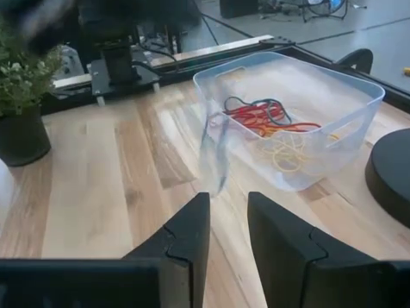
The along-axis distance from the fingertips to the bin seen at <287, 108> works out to 34 cm.
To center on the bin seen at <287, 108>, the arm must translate right.
